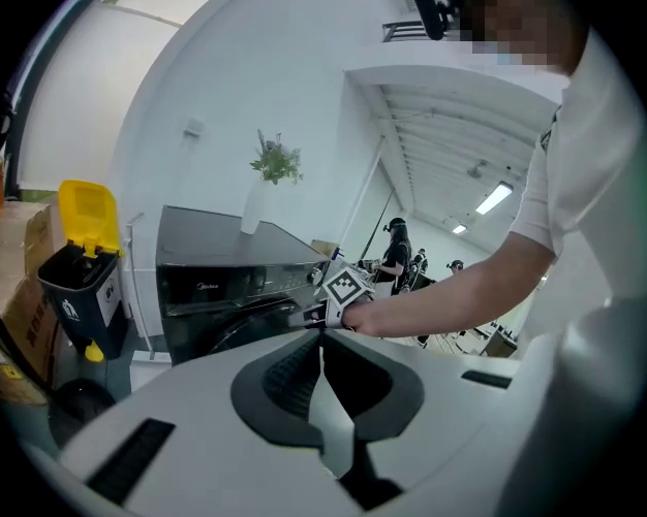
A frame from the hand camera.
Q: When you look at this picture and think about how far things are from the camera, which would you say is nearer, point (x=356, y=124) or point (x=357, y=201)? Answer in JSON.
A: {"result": "point (x=356, y=124)"}
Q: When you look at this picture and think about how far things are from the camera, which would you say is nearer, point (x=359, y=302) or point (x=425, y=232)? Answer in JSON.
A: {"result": "point (x=359, y=302)"}
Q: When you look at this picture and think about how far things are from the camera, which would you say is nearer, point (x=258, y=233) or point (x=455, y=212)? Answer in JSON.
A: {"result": "point (x=258, y=233)"}
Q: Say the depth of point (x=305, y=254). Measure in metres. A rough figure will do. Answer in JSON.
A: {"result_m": 0.6}
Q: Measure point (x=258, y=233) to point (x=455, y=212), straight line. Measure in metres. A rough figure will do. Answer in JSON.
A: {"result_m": 4.7}
